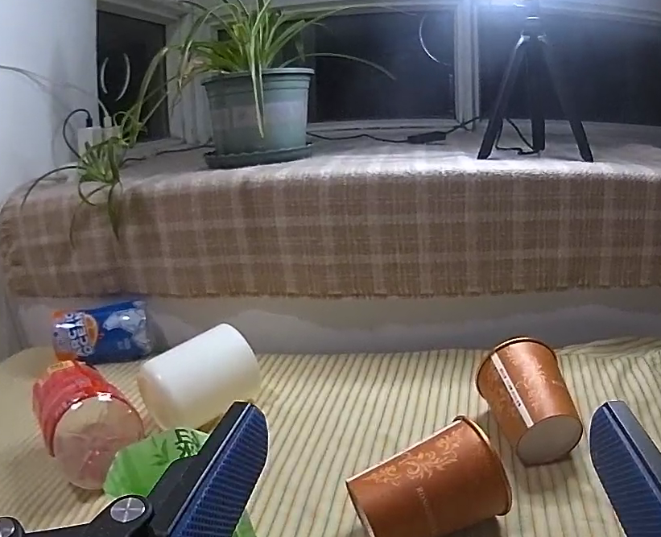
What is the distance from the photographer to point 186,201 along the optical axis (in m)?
0.526

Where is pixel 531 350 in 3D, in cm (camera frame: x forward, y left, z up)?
(36.1, -15.6, -6.5)

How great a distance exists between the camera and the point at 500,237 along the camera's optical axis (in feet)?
1.547

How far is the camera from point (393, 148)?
2.169ft

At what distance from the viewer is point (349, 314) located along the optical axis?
53.2 cm

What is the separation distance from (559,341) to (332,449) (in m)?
0.286

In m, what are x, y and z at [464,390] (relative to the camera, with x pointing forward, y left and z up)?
(0.432, -0.120, -0.113)

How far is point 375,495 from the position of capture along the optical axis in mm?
256

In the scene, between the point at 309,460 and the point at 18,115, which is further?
the point at 18,115

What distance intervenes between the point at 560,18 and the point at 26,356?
52.07 inches

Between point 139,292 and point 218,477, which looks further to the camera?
point 139,292

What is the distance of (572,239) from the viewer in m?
0.457

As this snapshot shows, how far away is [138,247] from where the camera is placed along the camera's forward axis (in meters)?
0.554

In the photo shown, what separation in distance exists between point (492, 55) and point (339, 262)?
2.827 ft

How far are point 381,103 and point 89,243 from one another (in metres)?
0.871

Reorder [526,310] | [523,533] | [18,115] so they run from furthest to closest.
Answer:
[18,115] > [526,310] > [523,533]

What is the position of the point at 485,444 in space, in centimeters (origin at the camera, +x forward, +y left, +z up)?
(26.4, -8.7, -10.3)

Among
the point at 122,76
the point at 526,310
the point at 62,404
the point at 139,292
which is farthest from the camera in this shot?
the point at 122,76

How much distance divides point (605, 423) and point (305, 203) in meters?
0.426

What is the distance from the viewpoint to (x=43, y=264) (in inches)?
23.27

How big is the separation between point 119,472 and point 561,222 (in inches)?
17.24

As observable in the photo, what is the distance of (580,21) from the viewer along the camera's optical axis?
1036 mm

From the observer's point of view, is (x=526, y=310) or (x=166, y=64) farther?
(x=166, y=64)
